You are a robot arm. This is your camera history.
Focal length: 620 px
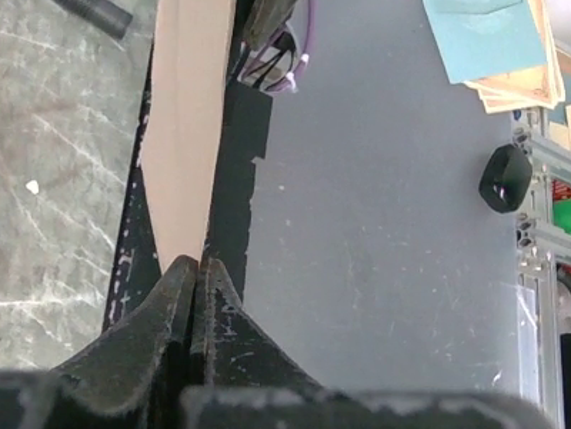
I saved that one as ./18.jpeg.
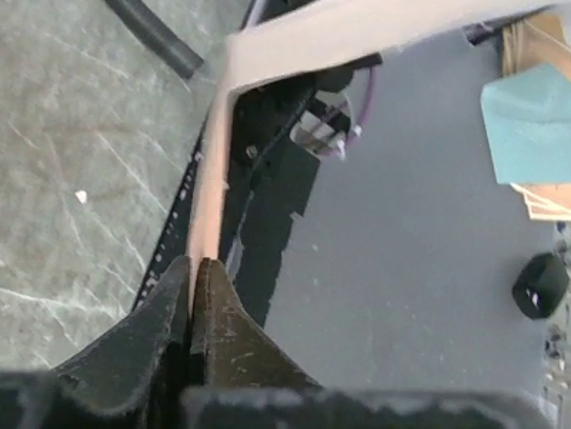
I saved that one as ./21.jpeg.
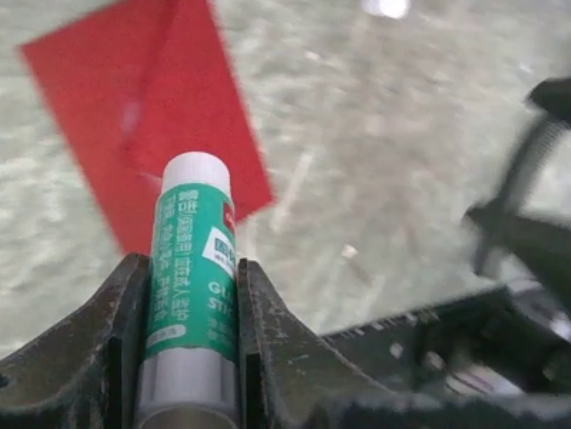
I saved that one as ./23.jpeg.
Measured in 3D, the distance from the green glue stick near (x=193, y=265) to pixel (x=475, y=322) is 52.7 cm.
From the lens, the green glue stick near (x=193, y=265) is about 12.5 cm away.
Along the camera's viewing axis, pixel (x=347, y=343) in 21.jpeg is 60.2 cm out.
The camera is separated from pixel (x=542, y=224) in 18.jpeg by 81.0 cm.
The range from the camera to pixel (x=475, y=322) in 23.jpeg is 60.5 cm.
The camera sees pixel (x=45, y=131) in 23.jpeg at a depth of 32.5 cm.
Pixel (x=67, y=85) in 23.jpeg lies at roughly 32.1 cm from the camera.
